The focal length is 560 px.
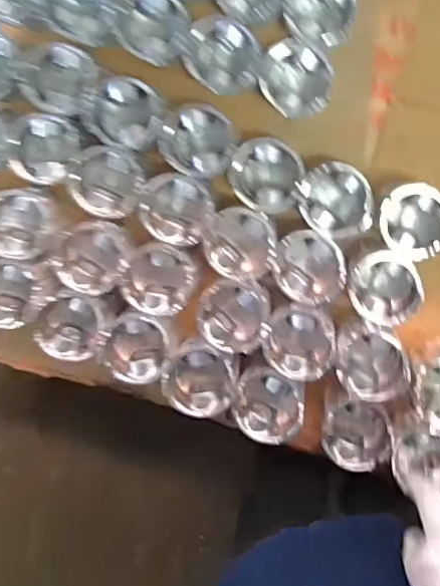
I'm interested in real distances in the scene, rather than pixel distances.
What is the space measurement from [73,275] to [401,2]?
579mm

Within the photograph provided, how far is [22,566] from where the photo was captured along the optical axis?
1.319 m

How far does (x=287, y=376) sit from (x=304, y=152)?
306 millimetres

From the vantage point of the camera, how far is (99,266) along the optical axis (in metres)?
0.814

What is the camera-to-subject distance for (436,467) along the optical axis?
79.0 centimetres

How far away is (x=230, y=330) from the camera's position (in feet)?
2.581

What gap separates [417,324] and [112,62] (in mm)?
578

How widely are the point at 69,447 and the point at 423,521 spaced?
0.931 metres

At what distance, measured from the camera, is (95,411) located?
1363 mm

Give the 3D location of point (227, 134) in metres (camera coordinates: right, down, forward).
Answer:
(0.010, -0.211, 0.716)

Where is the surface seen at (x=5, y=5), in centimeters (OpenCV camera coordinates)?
(-28.3, -38.1, 70.8)

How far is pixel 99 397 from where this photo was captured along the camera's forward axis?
136.3 cm

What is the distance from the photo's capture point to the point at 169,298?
2.585ft

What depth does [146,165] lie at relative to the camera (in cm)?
81.4

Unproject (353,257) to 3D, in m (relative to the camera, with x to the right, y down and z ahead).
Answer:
(0.185, -0.054, 0.770)

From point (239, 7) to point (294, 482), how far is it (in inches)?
26.53

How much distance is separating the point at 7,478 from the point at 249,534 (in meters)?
0.621

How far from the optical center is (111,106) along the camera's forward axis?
2.444ft
